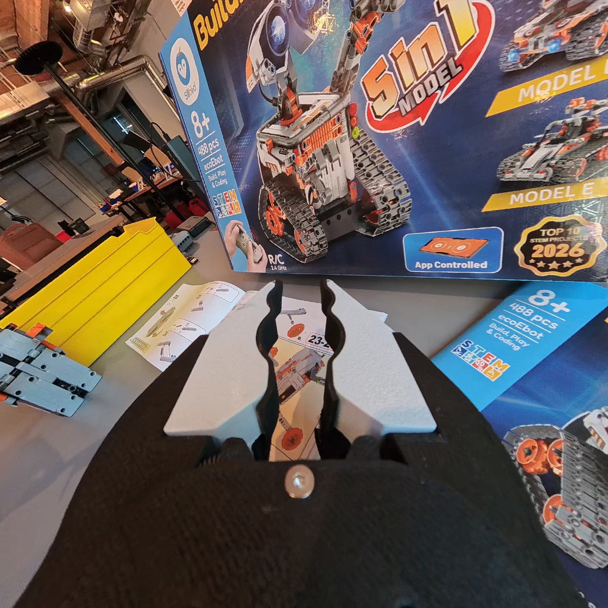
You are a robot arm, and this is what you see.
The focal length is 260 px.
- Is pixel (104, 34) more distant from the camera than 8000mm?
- no
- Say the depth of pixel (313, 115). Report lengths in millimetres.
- 171mm
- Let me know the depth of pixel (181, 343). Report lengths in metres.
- 0.282m
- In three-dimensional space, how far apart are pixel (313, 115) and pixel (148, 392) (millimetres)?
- 187mm
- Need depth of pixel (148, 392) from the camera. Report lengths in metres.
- 0.073m
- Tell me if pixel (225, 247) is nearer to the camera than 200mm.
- no
